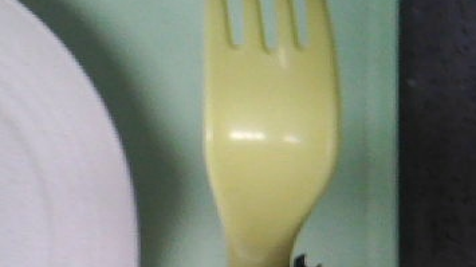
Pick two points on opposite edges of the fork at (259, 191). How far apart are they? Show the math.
Physical span ~ 1.8 cm
Endpoints: (213, 191), (322, 191)
Apparent span = 322 - 213 = 109 px
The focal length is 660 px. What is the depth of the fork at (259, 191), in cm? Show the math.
Distance = focal length * physical span / apparent span = 660 * 1.8 / 109 = 10.9 cm
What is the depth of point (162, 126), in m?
0.247
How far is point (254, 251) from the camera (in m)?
0.110
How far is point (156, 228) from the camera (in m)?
0.246
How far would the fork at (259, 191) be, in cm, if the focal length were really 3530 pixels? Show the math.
Distance = focal length * physical span / apparent span = 3530 * 1.8 / 109 = 58.3 cm
